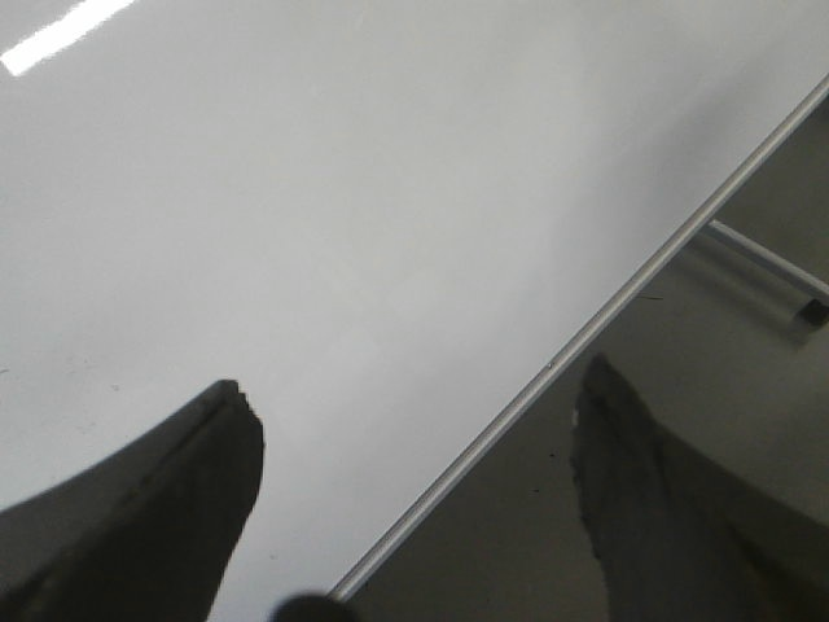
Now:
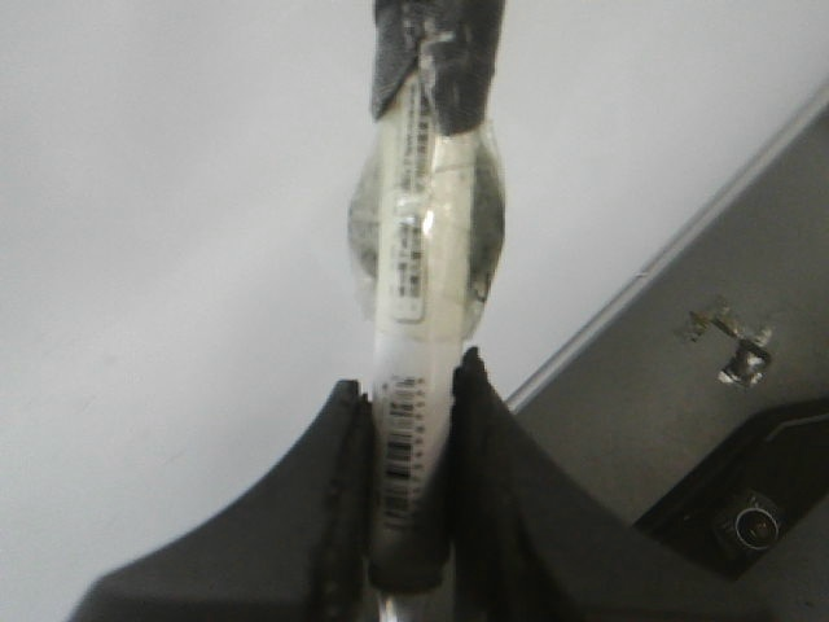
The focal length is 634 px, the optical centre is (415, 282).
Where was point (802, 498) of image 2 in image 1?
out of view
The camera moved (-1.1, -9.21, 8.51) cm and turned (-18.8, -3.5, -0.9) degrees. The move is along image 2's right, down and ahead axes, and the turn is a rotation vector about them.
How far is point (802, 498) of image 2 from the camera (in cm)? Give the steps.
In image 1: out of view, so can't triangulate
Estimated depth ≈ 82.2 cm
